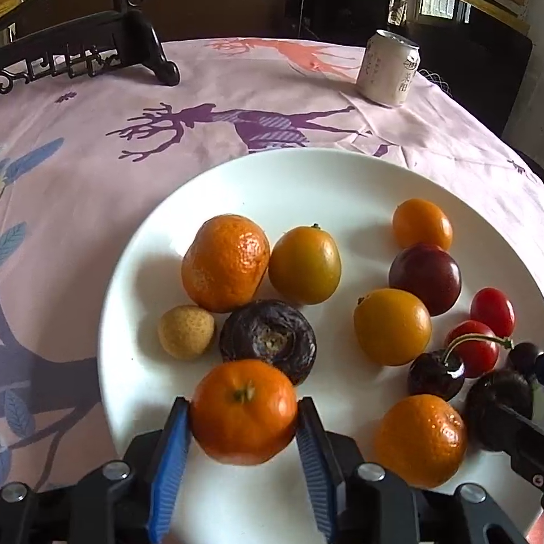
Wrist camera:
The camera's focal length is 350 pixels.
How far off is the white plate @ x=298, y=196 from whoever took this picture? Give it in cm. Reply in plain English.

In this image, the depth of the white plate @ x=298, y=196 is roughly 20.6 cm.

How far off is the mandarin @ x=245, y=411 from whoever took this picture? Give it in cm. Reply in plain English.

In this image, the depth of the mandarin @ x=245, y=411 is roughly 10.3 cm.

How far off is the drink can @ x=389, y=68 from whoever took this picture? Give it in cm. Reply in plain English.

In this image, the depth of the drink can @ x=389, y=68 is roughly 28.9 cm.

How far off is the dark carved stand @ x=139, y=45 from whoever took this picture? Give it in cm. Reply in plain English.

In this image, the depth of the dark carved stand @ x=139, y=45 is roughly 30.5 cm.

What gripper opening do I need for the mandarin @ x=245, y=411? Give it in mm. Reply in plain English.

Side to side, the width of the mandarin @ x=245, y=411 is about 35 mm.

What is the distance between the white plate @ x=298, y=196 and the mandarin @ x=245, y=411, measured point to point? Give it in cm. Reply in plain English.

A string stretched from the white plate @ x=298, y=196 to the mandarin @ x=245, y=411 would measure 15.0 cm.

